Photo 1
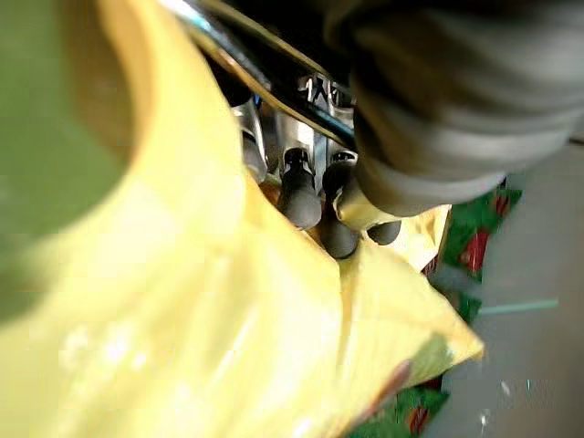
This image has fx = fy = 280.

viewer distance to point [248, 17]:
71 millimetres.
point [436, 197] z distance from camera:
69 millimetres.
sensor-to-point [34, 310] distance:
48 millimetres.
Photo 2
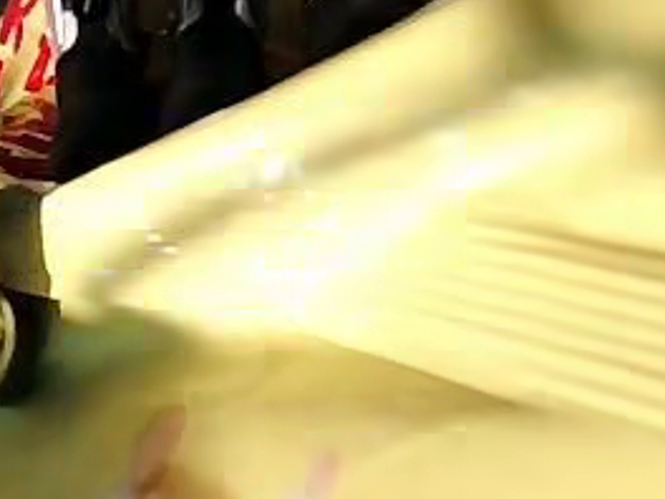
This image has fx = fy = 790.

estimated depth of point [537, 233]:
103 millimetres.
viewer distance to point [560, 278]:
100 millimetres.
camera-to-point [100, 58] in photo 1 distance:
57 millimetres.
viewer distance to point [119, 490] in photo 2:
94 millimetres.
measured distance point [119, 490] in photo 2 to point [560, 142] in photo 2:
64 millimetres.
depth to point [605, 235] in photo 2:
104 millimetres.
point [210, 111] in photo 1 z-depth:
69 millimetres.
